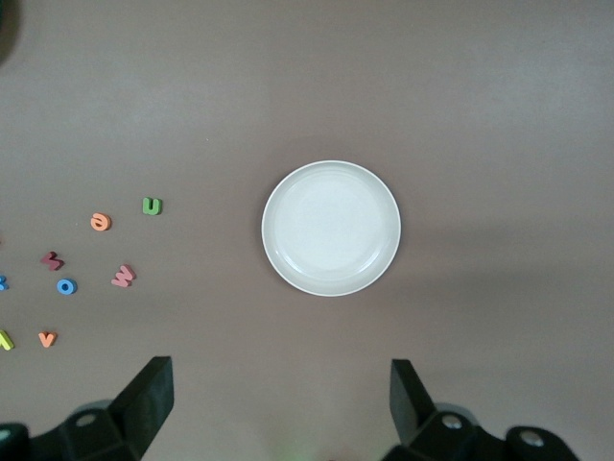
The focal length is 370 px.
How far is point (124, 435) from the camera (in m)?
0.11
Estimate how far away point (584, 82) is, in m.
0.51
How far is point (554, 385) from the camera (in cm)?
60.6
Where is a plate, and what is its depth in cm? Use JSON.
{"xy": [331, 218], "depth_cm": 54.5}
